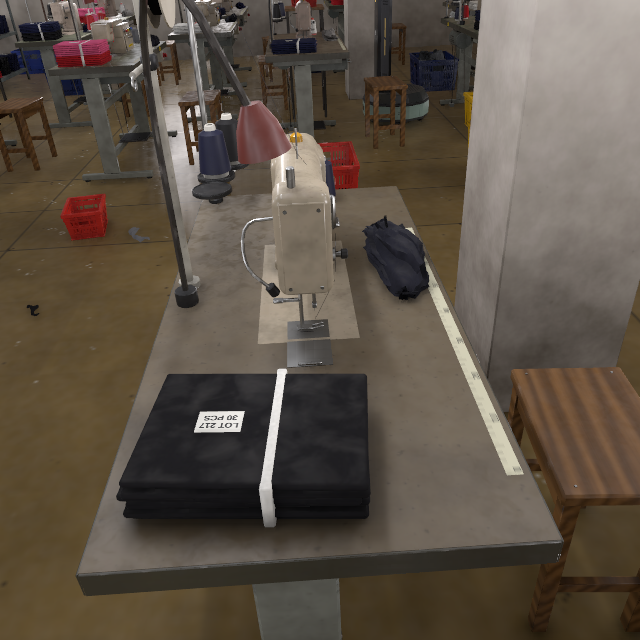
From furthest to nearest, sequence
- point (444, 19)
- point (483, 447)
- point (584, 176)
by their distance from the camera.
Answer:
point (444, 19) → point (584, 176) → point (483, 447)

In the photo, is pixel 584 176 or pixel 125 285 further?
pixel 125 285

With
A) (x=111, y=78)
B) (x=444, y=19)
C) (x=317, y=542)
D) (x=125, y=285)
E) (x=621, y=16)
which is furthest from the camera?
(x=444, y=19)

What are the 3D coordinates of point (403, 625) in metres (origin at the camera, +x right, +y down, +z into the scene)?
(0.195, 0.712, 1.382)

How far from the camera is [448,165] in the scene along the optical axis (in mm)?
4210

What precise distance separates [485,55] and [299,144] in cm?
86.5

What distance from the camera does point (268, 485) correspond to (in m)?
0.678

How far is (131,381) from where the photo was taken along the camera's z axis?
2.225 meters

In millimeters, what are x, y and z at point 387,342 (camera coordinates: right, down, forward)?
(117, 39, 1030)

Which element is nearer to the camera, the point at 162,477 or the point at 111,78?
the point at 162,477

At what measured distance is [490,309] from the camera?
1.820 m

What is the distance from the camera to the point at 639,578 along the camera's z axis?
4.172 ft

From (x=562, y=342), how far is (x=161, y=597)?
1.355m

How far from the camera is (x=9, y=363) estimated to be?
2.361 metres

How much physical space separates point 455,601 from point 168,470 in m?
1.012

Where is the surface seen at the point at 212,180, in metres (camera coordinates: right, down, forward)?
(-0.254, -0.330, 1.401)

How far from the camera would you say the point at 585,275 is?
5.643 feet

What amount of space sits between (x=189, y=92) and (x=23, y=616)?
155.16 inches

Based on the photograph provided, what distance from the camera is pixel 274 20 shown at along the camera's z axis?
15.000ft

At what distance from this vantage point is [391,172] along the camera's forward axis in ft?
13.569

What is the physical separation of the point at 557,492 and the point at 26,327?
2283mm

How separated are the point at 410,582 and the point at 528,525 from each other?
0.880 m

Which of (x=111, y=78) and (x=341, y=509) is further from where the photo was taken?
(x=111, y=78)
